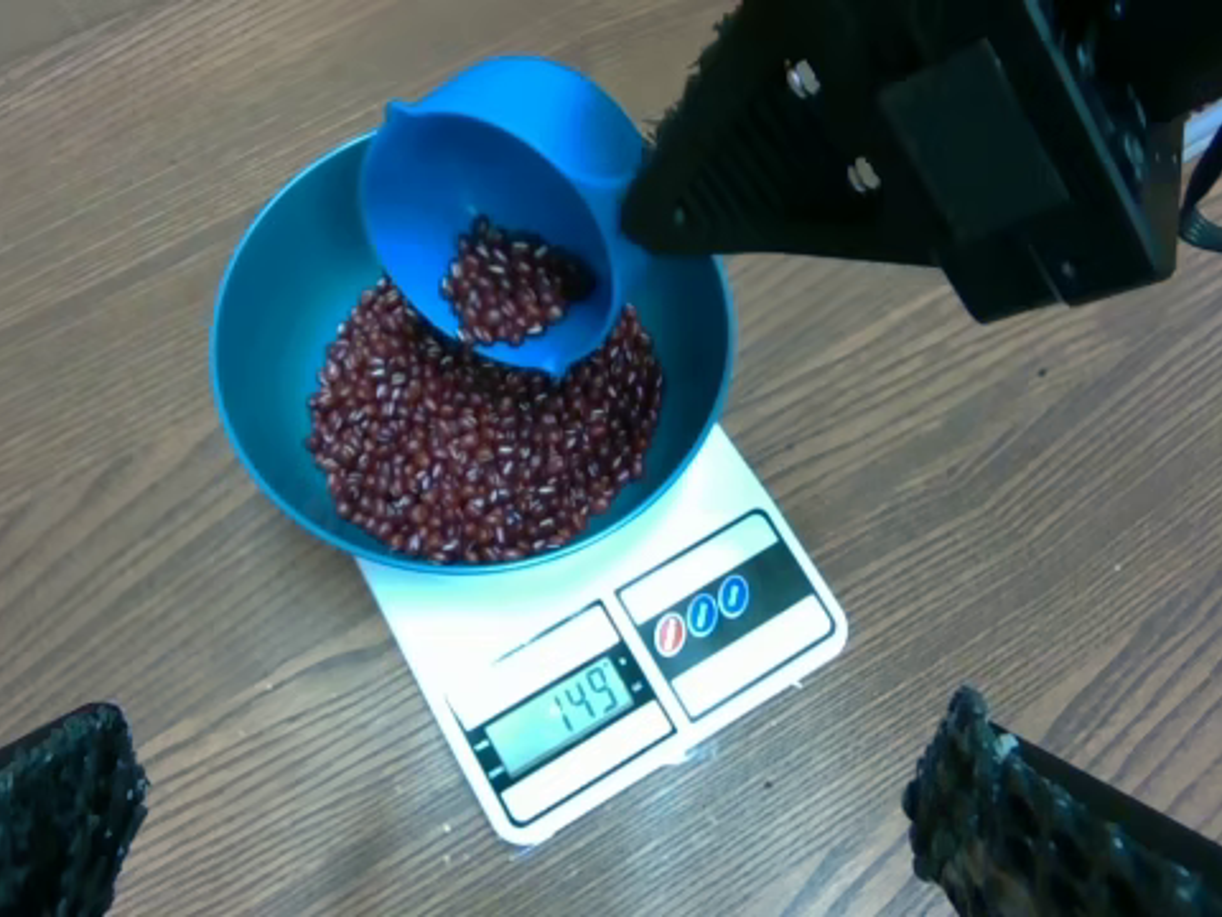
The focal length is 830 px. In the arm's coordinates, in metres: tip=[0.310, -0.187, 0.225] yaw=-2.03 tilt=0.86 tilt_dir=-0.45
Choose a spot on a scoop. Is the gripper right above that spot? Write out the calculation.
Scoop: pixel (487, 230)
Spot straight below the gripper: (543, 790)
Gap right in the image ≈ -0.018 m
Gap up in the image ≈ 0.166 m
Image right, in the arm's axes = (cos(yaw), sin(yaw)) = (cos(-2.03), sin(-2.03)) = (-0.443, -0.896)
Image up, in the arm's axes = (-sin(yaw), cos(yaw)) = (0.896, -0.443)
Move = gap right · image right + gap up · image up = -0.018 · (-0.443, -0.896) + 0.166 · (0.896, -0.443) = (0.157, -0.057) m
Goal = tip + move = (0.310, -0.187) + (0.157, -0.057) = (0.467, -0.244) m
Distance to move = √(0.157² + (-0.057)²) = 0.167 m
Lined up (within 0.02 m)? 0.167 ≥ 0.02, so no
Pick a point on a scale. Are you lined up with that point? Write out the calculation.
Scale: pixel (747, 612)
Spot straight below the gripper: (543, 790)
Gap right in the image ≈ 0.077 m
Gap up in the image ≈ 0.064 m
Image right, in the arm's axes = (cos(yaw), sin(yaw)) = (cos(-2.03), sin(-2.03)) = (-0.443, -0.896)
Image up, in the arm's axes = (-sin(yaw), cos(yaw)) = (0.896, -0.443)
Move = gap right · image right + gap up · image up = 0.077 · (-0.443, -0.896) + 0.064 · (0.896, -0.443) = (0.023, -0.097) m
Goal = tip + move = (0.310, -0.187) + (0.023, -0.097) = (0.333, -0.284) m
Distance to move = √(0.023² + (-0.097)²) = 0.100 m
Lined up (within 0.02 m)? 0.100 ≥ 0.02, so no
